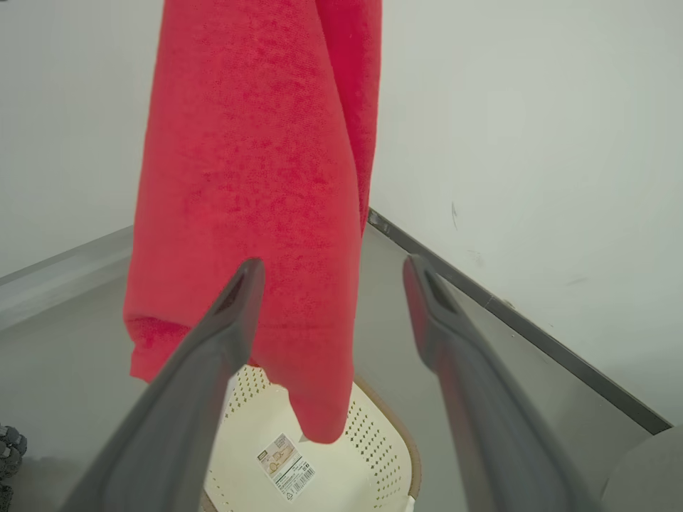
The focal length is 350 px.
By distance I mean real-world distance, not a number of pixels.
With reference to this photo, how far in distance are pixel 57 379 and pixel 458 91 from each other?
84.6 centimetres

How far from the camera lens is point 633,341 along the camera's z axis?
0.643 m

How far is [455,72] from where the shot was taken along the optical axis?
2.099ft

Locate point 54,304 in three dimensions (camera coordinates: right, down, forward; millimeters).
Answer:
(-582, 96, 665)

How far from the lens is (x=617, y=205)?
0.602 m

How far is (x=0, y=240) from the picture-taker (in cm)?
63.4

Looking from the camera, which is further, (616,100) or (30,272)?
(30,272)

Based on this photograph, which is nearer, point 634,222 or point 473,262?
point 634,222

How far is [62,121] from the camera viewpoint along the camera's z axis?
23.91 inches

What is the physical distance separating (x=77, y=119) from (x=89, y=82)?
6.9 cm

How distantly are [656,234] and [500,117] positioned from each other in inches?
12.04

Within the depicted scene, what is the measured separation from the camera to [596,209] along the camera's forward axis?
627mm

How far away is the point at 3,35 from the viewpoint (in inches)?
19.84

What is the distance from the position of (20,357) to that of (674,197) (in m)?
1.110

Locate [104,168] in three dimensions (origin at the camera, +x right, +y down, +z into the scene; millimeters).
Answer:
(-474, -177, 686)

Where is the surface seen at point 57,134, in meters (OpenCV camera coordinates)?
(-0.511, -0.220, 0.610)

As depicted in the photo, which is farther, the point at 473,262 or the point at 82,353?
the point at 473,262

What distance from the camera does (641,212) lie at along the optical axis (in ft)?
1.908

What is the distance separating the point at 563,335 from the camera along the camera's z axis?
72.9 cm

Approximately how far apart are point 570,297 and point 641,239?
6.17 inches

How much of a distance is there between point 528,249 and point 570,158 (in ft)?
0.584
